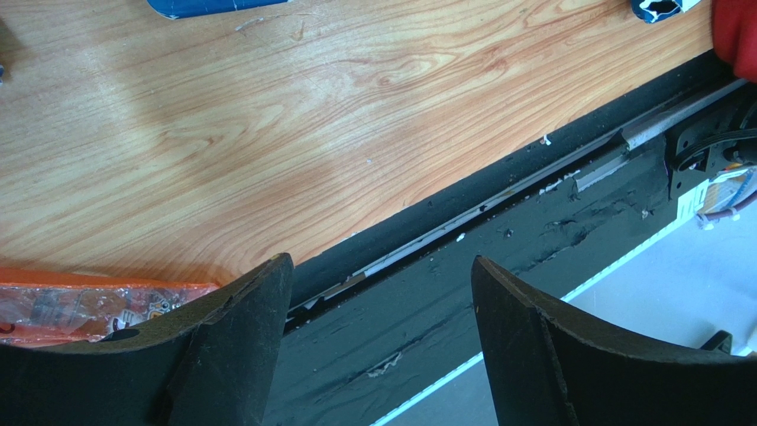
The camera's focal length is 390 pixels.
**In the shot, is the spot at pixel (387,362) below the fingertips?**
yes

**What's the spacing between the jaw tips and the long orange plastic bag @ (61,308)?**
roughly 132 mm

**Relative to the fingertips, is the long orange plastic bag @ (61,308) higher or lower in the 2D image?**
lower

